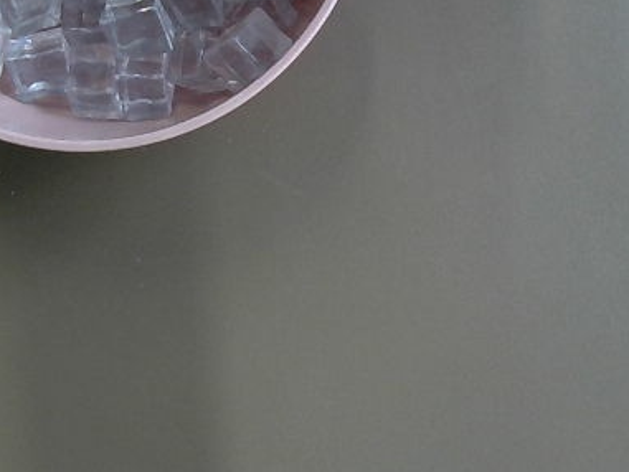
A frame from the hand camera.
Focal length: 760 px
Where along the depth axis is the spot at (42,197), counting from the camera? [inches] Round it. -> 14in.
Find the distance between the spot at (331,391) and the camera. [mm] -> 361mm.
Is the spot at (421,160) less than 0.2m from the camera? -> No.
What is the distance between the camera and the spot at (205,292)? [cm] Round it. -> 36cm.
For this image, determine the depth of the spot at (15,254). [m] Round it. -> 0.36m.
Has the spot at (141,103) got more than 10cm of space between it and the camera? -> Yes.
